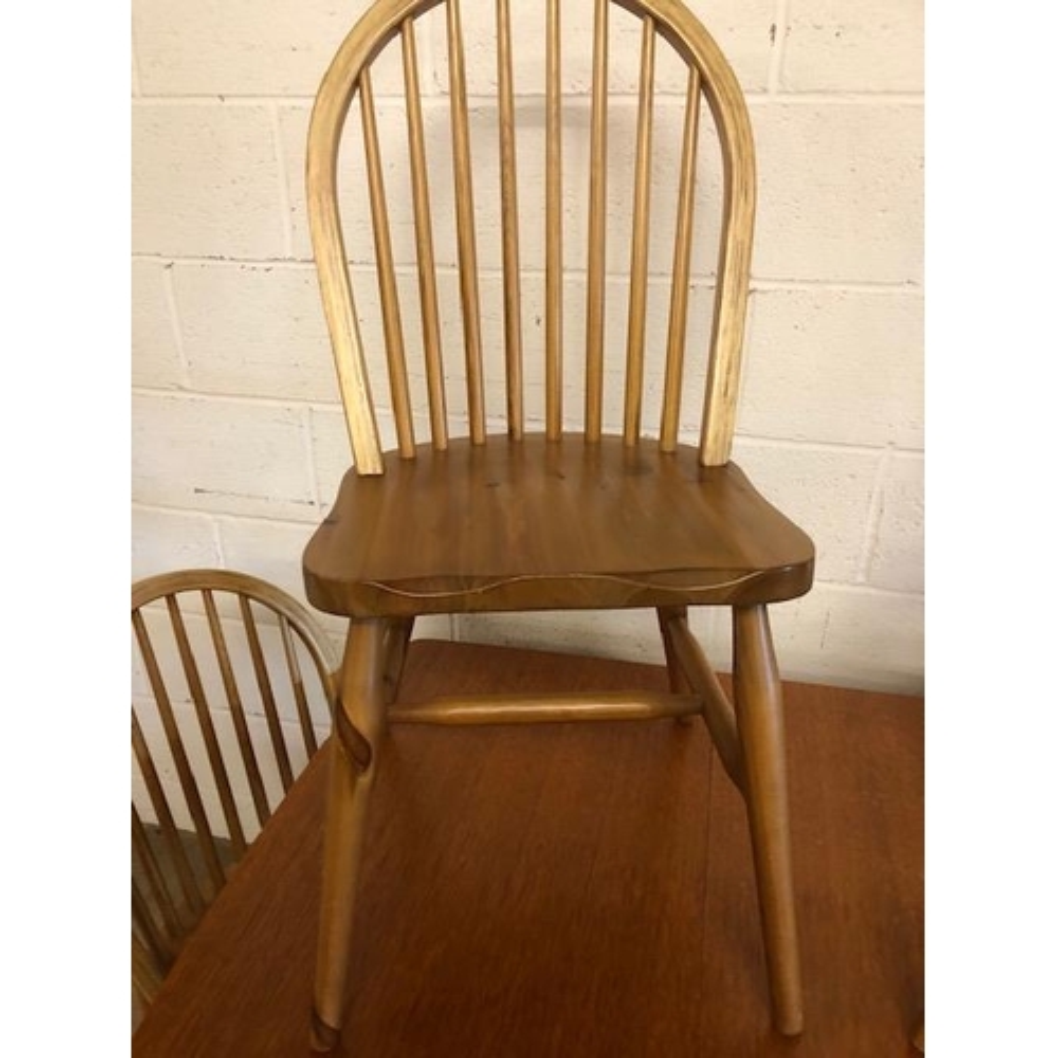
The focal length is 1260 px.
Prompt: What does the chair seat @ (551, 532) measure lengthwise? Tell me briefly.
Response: Around 16.7 inches, longest side.

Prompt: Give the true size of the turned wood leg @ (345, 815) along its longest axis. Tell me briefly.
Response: Probably 14.9 inches.

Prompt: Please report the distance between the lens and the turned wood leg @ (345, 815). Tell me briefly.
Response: Somewhere near 43.6 inches.

